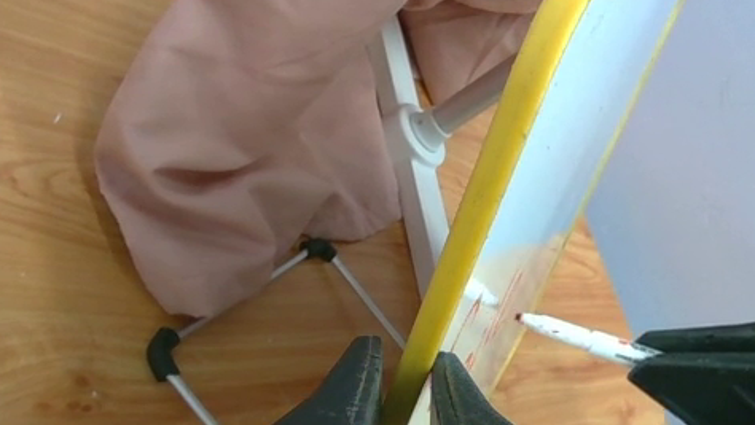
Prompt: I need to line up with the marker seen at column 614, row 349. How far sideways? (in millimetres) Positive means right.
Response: 79

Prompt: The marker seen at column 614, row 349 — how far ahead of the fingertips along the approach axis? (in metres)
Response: 0.07

